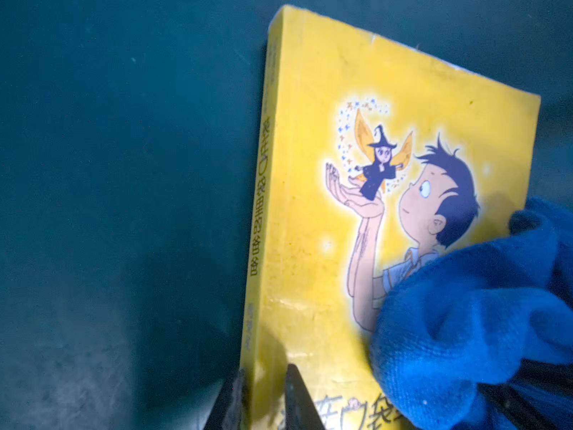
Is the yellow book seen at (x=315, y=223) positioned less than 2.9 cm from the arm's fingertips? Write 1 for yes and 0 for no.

0

